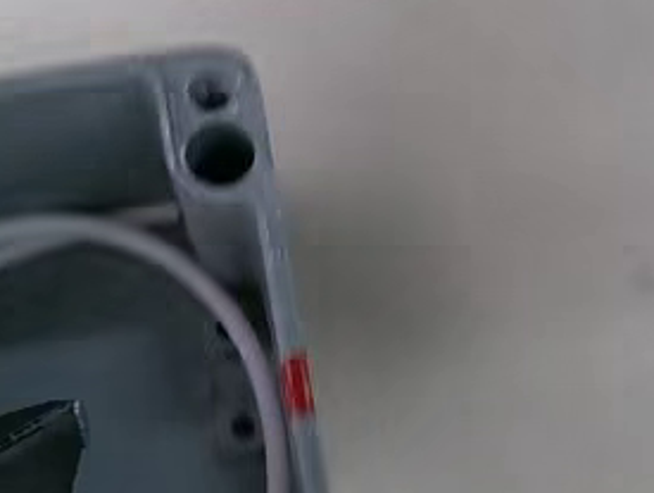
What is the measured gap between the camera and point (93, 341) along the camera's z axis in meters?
0.126

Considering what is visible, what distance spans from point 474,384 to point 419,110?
0.135 feet

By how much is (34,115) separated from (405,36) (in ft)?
0.198

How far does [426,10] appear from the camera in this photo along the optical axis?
0.476ft

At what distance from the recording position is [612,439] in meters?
0.125

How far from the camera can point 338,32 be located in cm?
14.3

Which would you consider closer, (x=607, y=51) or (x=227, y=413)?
(x=227, y=413)

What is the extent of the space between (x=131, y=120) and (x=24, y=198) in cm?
2.5

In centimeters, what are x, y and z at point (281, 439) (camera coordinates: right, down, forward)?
(-0.6, 2.4, 11.4)

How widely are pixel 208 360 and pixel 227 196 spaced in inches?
1.31

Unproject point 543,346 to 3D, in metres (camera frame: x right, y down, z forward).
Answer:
(0.030, 0.014, 0.130)

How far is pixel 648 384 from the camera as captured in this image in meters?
0.129

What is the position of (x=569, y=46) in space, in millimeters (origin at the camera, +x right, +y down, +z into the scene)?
(37, -30, 145)

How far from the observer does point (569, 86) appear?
0.470 ft

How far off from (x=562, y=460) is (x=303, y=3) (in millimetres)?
76

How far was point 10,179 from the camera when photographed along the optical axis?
0.120m

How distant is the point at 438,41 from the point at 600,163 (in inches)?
1.18

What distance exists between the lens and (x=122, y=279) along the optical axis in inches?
5.06

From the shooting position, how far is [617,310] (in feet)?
0.436
